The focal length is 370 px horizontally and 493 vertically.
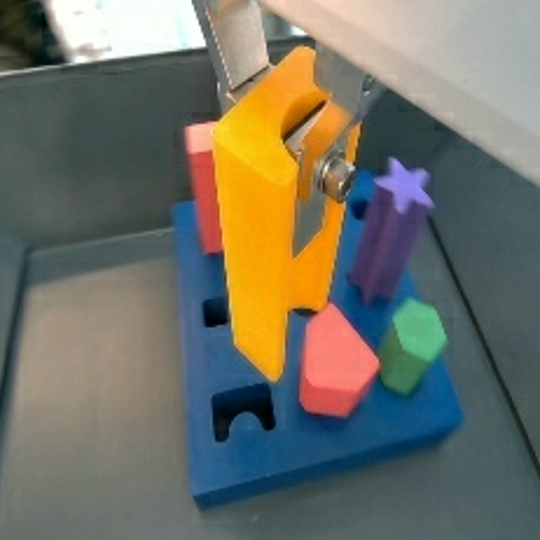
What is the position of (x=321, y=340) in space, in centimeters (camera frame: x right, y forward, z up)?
(3.9, 27.8, -4.0)

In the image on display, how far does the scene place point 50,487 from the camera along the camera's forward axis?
1.034ft

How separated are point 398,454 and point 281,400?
0.117 m

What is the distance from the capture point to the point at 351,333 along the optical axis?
281 millimetres

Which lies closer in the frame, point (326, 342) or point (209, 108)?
point (326, 342)

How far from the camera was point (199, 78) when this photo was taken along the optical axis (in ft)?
1.236

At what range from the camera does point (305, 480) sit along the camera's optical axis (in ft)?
1.047

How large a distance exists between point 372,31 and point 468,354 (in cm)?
38.3

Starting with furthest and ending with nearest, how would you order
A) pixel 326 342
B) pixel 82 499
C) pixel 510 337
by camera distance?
pixel 510 337 → pixel 82 499 → pixel 326 342

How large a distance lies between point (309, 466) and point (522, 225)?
293mm

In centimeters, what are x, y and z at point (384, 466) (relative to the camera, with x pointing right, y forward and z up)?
(10.5, 33.5, -13.6)

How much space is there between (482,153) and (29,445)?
533 mm

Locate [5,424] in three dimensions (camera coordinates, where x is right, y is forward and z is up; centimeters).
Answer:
(-25.4, 33.8, -11.1)

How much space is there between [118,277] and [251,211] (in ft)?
1.101

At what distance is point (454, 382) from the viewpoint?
1.223ft

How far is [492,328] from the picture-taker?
0.385m

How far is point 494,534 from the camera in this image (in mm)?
312

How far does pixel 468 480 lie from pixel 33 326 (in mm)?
451

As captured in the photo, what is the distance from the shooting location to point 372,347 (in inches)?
13.11

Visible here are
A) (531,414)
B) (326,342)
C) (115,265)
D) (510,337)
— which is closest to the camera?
(326,342)

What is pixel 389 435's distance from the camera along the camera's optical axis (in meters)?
0.297

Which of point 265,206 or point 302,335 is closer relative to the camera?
point 265,206

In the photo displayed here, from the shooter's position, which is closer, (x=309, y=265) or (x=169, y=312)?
(x=309, y=265)
